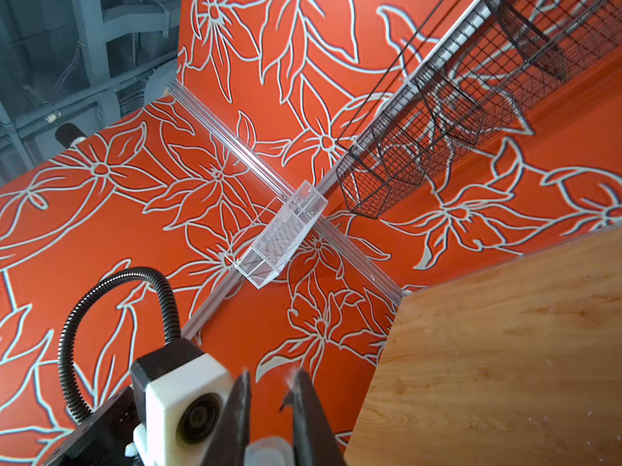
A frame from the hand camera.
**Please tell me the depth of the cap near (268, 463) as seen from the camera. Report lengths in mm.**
Approx. 62 millimeters.

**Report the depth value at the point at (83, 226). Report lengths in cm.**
Approx. 59.7 centimeters.

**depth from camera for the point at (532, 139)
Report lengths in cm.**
Approx. 54.5 centimeters.

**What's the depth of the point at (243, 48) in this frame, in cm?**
Approx. 67.0 centimeters.

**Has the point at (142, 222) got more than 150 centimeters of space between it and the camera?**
No.

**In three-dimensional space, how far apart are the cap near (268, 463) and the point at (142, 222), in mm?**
Approx. 734 millimeters.

